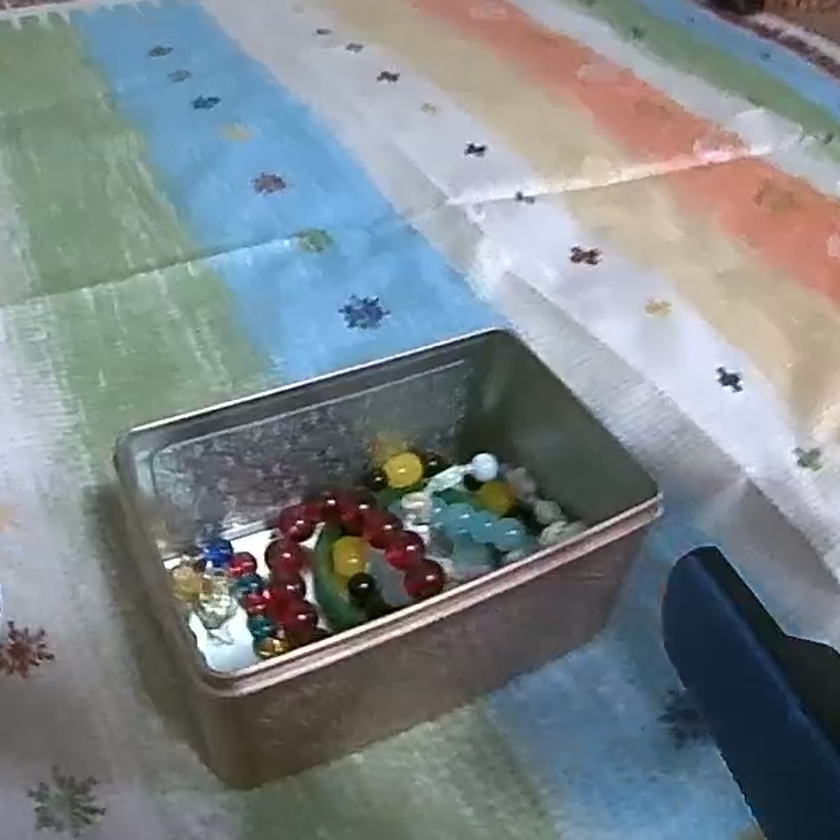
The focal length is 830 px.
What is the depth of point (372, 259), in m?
0.425
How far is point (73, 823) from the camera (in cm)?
20.0
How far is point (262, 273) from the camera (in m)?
0.414
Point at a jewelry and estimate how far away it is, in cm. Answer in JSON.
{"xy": [376, 553], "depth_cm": 27.8}
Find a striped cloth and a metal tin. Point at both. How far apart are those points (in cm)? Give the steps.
Striped cloth: pixel (74, 197), depth ≈ 45.4 cm
Metal tin: pixel (423, 674), depth ≈ 21.4 cm
Offset in the image plane ≈ 24.3 cm
Depth offset = 45.4 − 21.4 = 24.0 cm
Distance = √(offset in the image plane² + depth offset²) = √(24.3² + 24.0²) = 34.2 cm
